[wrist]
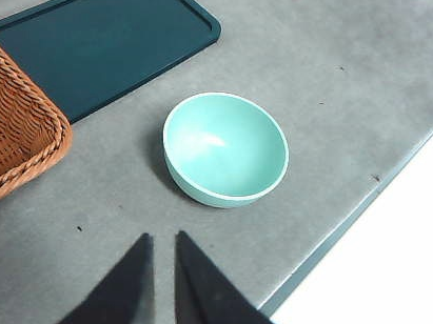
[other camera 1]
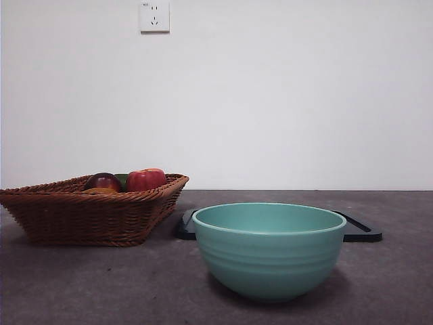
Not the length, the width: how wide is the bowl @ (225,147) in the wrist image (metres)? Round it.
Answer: 0.12
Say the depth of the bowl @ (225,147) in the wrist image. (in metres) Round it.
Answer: 0.51
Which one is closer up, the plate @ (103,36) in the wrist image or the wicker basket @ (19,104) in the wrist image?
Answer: wicker basket
